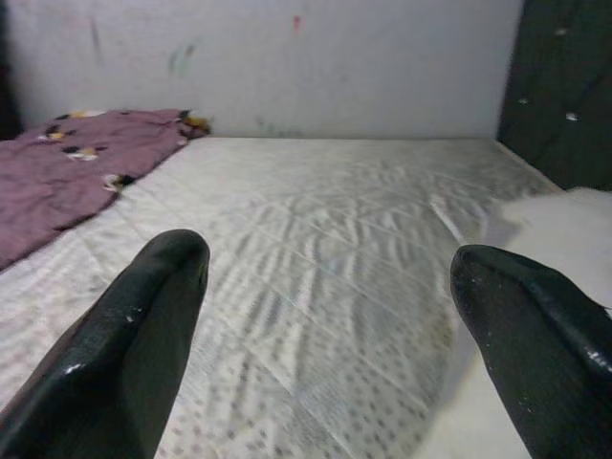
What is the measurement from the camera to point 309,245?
73.3cm

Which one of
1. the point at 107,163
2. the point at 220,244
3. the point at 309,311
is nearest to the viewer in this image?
the point at 309,311

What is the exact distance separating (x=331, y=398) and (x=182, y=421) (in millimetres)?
158

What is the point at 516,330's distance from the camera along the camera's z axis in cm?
7.5

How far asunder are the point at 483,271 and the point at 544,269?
0.52 inches

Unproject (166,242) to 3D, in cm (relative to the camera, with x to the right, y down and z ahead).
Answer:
(-3.2, 0.3, 8.9)

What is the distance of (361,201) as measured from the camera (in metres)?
0.91

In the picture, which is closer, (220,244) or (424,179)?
(220,244)

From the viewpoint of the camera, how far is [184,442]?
1.257 feet

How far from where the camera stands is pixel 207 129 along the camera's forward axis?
147.3cm

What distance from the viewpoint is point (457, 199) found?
0.91m

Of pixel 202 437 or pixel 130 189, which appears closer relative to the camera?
pixel 202 437

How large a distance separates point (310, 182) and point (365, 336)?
0.57 meters

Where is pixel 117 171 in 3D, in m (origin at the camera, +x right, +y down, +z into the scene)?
(-0.514, -0.155, 1.056)

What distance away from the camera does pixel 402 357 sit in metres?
0.48

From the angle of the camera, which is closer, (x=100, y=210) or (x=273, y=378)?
(x=273, y=378)

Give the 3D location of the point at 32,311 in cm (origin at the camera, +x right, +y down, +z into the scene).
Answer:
(-40.2, 12.0, 57.1)

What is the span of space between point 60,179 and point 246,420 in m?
0.91

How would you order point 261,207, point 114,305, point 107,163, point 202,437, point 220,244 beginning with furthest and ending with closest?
point 107,163, point 261,207, point 220,244, point 202,437, point 114,305

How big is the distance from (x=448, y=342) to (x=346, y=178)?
615 mm

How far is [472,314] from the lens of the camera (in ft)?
0.31

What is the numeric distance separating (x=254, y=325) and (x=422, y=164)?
785mm

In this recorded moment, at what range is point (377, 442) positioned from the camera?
15.02 inches
